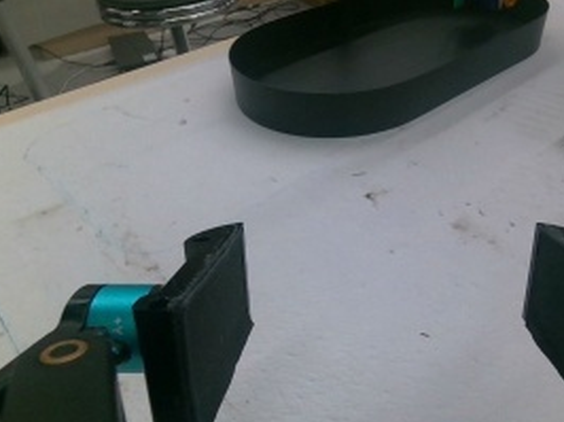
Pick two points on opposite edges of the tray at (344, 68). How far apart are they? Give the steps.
Physical size ≈ 21.2 cm
Edge pixels: (230, 66), (509, 66)
Apparent size = 509 - 230 = 279 px
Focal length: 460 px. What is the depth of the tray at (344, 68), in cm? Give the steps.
Depth = focal length · physical size / apparent size = 460 · 21.2 / 279 = 35.0 cm
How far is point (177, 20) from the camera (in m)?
0.980
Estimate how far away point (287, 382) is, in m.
0.169
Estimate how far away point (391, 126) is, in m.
0.298
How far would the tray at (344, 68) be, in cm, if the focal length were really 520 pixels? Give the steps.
Depth = focal length · physical size / apparent size = 520 · 21.2 / 279 = 39.5 cm
